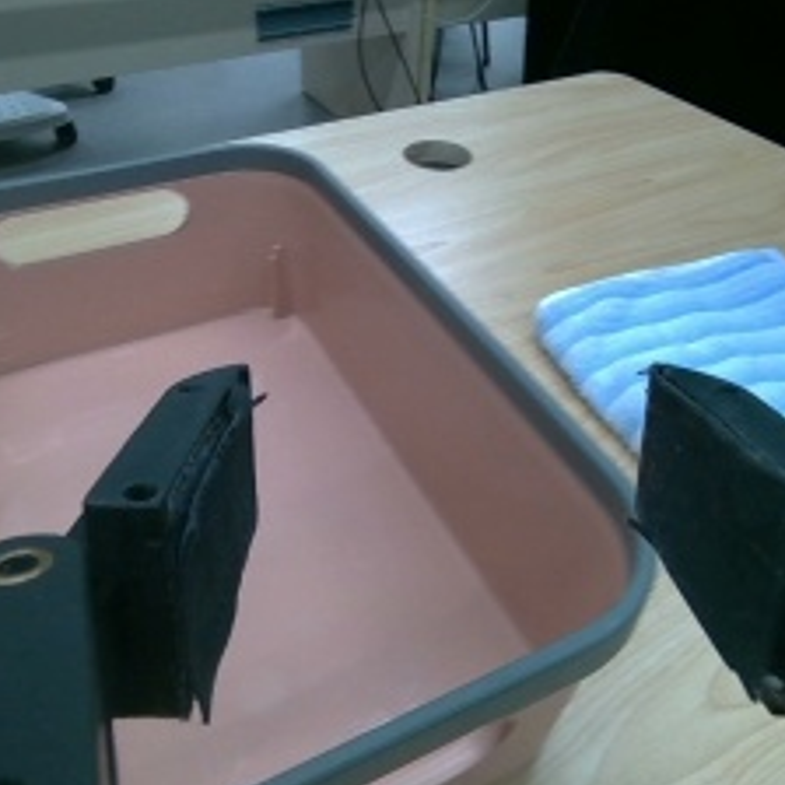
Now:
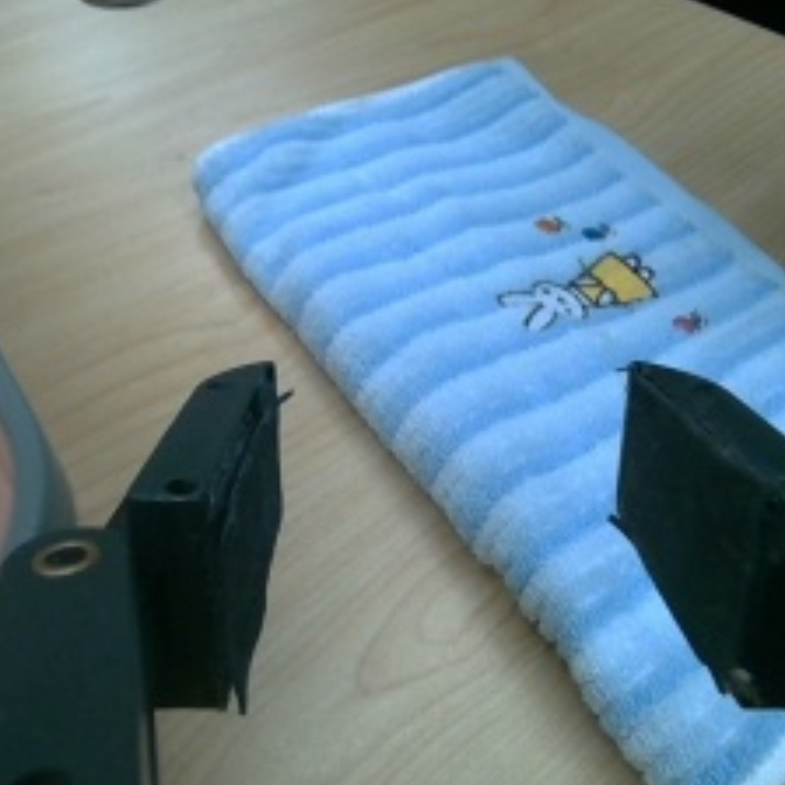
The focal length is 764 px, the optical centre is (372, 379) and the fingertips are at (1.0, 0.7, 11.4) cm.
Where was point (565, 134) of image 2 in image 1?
out of view
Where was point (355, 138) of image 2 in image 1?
[657, 300]
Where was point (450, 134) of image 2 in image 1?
[729, 305]
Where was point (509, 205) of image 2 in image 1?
out of view
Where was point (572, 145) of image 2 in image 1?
out of view
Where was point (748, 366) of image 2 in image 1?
out of view
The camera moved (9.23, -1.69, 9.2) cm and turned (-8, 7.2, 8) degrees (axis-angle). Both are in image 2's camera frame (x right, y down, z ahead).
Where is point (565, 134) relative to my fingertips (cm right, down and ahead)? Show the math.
In image 1: out of view, so can't triangulate
Estimated depth ~ 30.2 cm
Right of the camera = (x - centre x) * depth / focal length = (565 - 372) * 30.2 / 764 = 7.6 cm
Down from the camera = (y - centre y) * depth / focal length = (134 - 379) * 30.2 / 764 = -9.7 cm
Offset = (right, down, depth) - fingertips = (7.6, -9.7, 30.2) - (1.0, 0.7, 11.4) = (6.6, -10.4, 18.8) cm
If I closed now, would that point be between the fingertips? no
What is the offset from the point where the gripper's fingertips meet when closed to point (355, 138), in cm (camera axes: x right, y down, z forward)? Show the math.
In image 1: (657, 300)
Lens distortion: small
Without the rotation = (657, 300) rotated by (8, -7.2, -8) degrees = (538, 163)
Parallax in x = 538 - 355 = 183 px
Pixels from centre = 538 - 372 = 166 px
Depth = (focal length * move right - pixels from centre * move ahead) / parallax = (764 * 9.23 - 166 * 9.2) / 183 = (7051.72 - 1527.2) / 183 = 5524.52 / 183 = 30.2 cm
Right of the camera = (x - centre x) * depth / focal length = (355 - 372) * 30.2 / 764 = -0.7 cm
Down from the camera = (y - centre y) * depth / focal length = (138 - 379) * 30.2 / 764 = -9.5 cm
Offset = (right, down, depth) - fingertips = (-0.7, -9.5, 30.2) - (1.0, 0.7, 11.4) = (-1.7, -10.2, 18.8) cm
If I closed now, would that point be between the fingertips? no
